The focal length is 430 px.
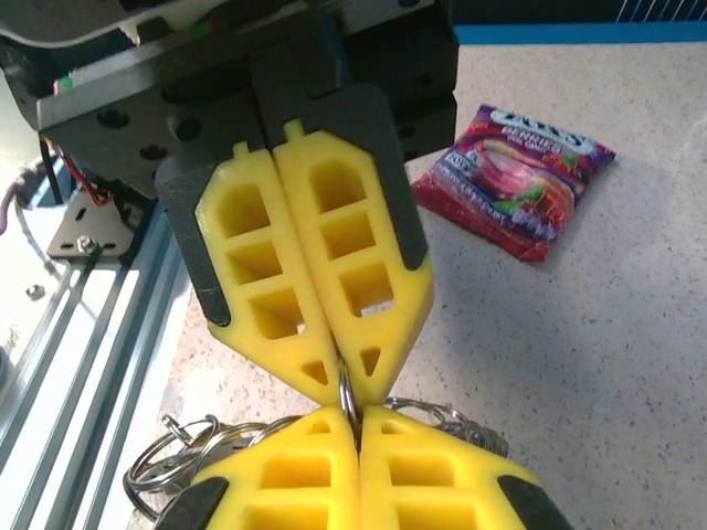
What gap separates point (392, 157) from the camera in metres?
0.09

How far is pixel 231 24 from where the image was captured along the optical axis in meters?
0.09

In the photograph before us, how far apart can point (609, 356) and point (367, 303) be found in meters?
0.26

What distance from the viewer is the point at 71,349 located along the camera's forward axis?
0.30 metres

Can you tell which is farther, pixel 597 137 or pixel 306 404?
pixel 597 137

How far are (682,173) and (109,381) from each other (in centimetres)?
50.7

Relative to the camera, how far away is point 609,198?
0.38 meters

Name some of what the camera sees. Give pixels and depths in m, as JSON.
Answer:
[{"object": "purple snack bag", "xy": [514, 182], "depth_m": 0.354}]

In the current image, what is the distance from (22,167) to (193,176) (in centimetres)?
44.1

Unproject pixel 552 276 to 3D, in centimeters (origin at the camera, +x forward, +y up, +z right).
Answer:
(33.1, -0.5, 15.2)

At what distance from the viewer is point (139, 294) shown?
0.33m

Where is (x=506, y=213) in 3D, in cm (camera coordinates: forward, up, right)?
(34.2, 4.4, 12.0)

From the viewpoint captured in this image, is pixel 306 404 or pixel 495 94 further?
pixel 495 94

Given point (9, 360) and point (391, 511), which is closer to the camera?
point (391, 511)

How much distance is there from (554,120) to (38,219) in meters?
0.50

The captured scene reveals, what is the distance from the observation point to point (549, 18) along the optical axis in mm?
585

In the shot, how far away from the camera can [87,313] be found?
0.32m

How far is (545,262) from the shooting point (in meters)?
0.34
